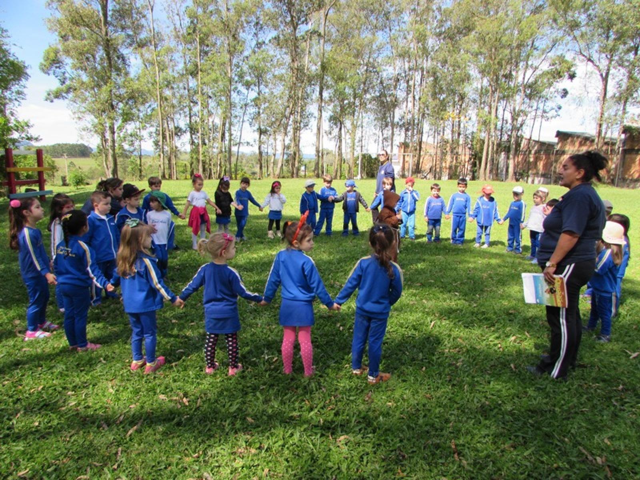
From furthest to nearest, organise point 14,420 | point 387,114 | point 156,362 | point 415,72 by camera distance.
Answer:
1. point 387,114
2. point 415,72
3. point 156,362
4. point 14,420

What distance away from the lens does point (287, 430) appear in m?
3.47

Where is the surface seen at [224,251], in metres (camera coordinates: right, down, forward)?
(-0.93, 0.11, 3.89)

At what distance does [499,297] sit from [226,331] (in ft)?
15.8

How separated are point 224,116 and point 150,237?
45983mm

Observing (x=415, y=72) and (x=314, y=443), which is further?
(x=415, y=72)

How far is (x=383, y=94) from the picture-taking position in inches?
2117

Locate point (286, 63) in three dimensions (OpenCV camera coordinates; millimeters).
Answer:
(-3834, -20317, 46000)

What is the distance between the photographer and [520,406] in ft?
12.4

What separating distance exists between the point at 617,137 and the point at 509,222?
39667 millimetres

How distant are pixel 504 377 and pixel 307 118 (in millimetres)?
52294

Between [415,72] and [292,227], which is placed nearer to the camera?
[292,227]

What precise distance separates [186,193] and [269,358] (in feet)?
61.1

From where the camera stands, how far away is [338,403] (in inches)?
151

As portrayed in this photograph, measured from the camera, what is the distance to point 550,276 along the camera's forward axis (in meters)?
3.86

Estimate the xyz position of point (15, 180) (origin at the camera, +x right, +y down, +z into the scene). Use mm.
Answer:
(-11202, -2182, 14719)

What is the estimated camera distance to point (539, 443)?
10.9 feet

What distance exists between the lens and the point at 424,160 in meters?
56.9

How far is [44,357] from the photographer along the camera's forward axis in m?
4.69

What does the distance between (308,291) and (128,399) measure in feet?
6.67

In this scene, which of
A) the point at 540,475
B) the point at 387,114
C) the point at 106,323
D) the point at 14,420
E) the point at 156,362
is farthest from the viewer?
the point at 387,114

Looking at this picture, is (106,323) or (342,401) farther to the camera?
(106,323)

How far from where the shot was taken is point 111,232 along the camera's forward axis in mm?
5812
